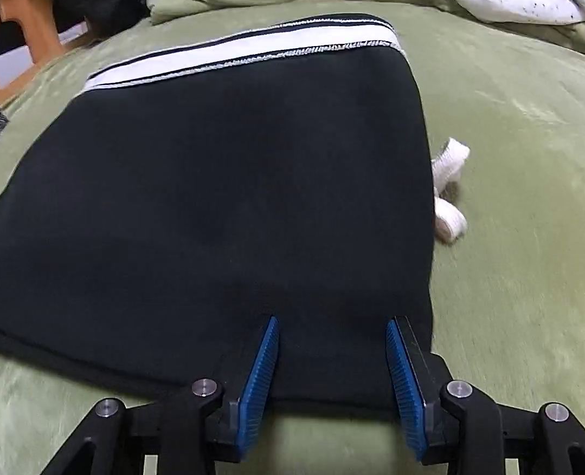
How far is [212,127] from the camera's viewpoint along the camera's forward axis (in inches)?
6.66

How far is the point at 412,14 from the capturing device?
1.535 ft

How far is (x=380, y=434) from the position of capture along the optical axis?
101 millimetres

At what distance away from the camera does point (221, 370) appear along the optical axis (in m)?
0.085

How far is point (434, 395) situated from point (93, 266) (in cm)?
15.0

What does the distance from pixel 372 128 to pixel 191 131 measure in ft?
0.318

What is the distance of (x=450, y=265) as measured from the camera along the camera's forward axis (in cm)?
14.2

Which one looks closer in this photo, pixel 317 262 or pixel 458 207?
pixel 317 262

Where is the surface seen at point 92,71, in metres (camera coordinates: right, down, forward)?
(-0.400, -0.318, 0.507)

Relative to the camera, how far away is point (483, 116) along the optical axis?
0.746ft

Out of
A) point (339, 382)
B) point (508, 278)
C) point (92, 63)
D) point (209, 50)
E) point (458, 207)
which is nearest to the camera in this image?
point (339, 382)

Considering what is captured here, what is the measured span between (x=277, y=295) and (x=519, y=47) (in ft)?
1.756

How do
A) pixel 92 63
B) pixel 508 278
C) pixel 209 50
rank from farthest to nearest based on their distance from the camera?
pixel 92 63 → pixel 209 50 → pixel 508 278

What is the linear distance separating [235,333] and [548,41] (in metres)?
0.723

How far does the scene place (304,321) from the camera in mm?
117

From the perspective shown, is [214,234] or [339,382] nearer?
[339,382]

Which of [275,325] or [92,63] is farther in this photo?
[92,63]

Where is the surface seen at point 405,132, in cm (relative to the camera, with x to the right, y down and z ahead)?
(5.0, -4.8, 13.9)

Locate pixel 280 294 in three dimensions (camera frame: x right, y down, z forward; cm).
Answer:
(-0.5, 2.1, 12.2)

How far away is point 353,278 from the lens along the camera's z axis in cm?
11.9

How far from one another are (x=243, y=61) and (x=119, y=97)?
106 millimetres

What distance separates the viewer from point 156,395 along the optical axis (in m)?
0.116

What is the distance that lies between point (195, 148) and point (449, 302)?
143mm
